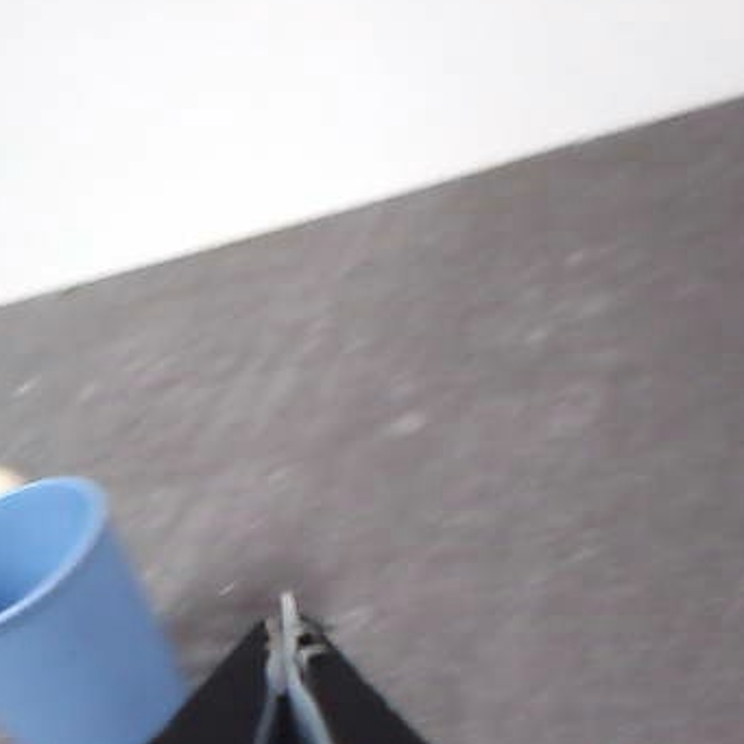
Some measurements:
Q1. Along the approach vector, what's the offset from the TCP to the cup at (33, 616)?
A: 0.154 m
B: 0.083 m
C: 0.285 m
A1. A: 0.154 m

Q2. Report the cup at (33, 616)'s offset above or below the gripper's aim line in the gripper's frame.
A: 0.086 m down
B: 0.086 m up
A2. A: 0.086 m down

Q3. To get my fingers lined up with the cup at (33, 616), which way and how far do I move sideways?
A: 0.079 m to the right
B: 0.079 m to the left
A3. B: 0.079 m to the left

